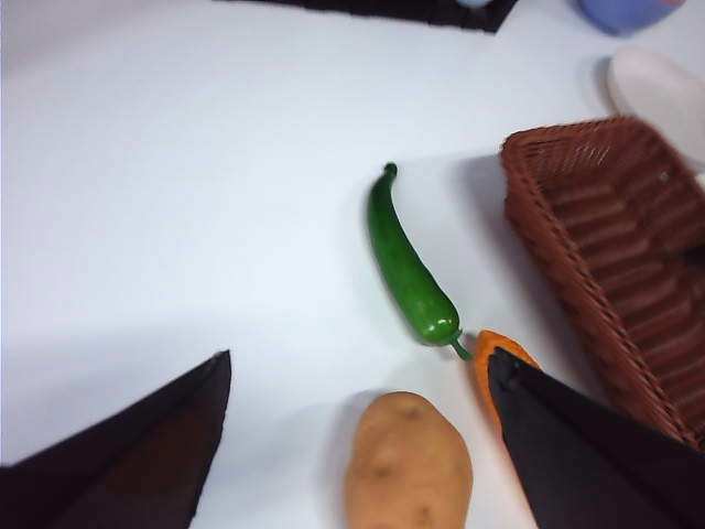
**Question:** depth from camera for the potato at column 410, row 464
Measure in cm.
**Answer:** 23.9

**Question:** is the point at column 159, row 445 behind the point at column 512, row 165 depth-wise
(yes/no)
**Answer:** no

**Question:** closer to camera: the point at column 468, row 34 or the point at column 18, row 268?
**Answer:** point at column 18, row 268

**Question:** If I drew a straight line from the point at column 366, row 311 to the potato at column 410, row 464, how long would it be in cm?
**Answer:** 13.4

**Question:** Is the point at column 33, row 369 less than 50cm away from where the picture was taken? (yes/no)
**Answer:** yes

